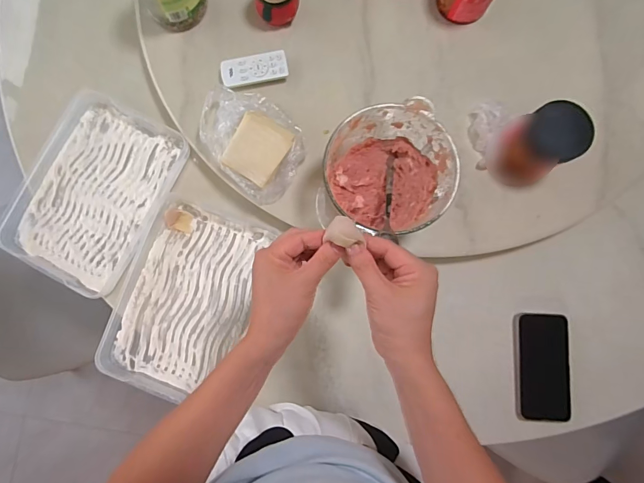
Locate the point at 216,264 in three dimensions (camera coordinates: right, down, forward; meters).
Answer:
(-0.180, 0.039, 0.622)

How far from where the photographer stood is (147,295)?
2.010ft

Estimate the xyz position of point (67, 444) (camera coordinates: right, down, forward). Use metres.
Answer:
(-0.970, 0.774, 1.350)

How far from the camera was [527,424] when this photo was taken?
2.029ft

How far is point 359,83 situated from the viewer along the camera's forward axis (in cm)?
63.4

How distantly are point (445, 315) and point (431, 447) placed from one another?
0.365 meters

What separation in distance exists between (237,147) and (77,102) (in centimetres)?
33.5

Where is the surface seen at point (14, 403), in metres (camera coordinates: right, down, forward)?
(-1.135, 0.600, 1.288)

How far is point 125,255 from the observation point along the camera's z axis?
2.010 feet

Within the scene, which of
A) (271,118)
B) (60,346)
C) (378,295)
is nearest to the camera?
(378,295)

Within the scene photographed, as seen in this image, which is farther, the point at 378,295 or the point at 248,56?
the point at 248,56

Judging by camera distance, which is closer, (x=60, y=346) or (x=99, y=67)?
(x=99, y=67)

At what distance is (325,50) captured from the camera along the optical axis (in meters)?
0.639

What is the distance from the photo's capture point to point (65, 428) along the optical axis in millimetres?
1346

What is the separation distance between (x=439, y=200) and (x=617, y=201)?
333 mm

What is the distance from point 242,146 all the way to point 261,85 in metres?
0.126

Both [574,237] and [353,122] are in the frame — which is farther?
[574,237]

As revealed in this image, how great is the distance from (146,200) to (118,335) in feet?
0.759

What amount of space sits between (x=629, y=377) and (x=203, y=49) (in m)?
0.859

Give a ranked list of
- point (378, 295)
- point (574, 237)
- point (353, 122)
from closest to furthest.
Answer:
point (378, 295) → point (353, 122) → point (574, 237)

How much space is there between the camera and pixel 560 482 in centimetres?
94.5

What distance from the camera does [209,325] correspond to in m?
0.612

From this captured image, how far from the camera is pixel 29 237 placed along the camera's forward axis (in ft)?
2.011
